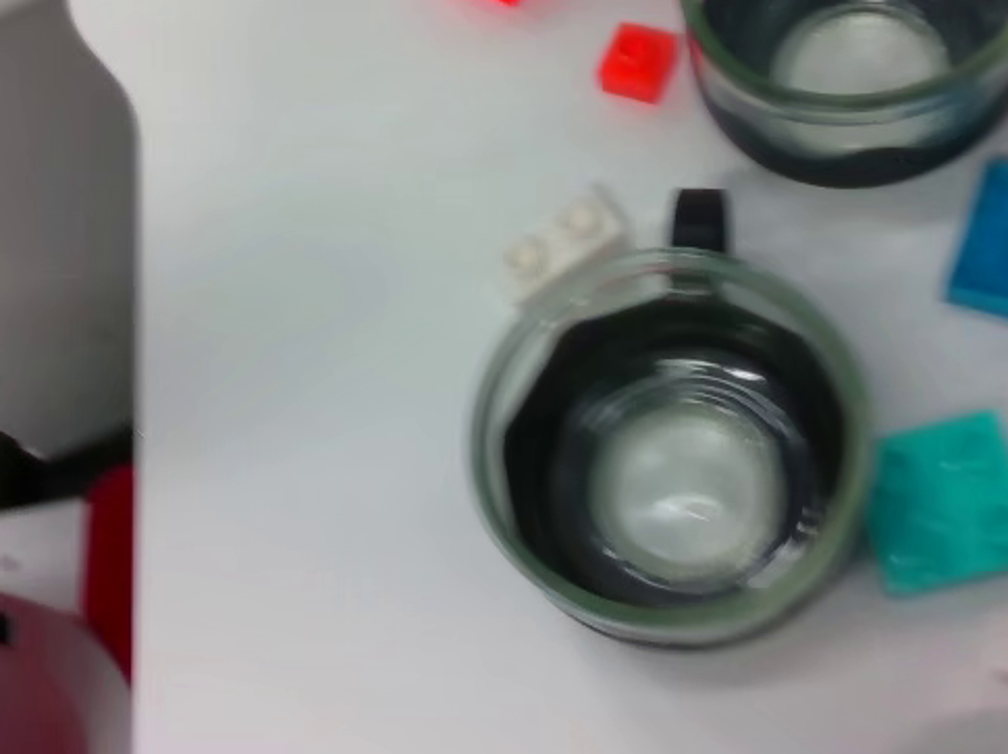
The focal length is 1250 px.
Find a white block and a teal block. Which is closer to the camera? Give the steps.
White block: at (587, 231), depth ≈ 31.6 cm
Teal block: at (950, 520), depth ≈ 25.9 cm
Compare the depths: 25.9 < 31.6
Closer to the camera: teal block
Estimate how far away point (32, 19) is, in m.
0.70
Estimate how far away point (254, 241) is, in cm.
34.6
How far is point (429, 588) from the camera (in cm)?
29.3
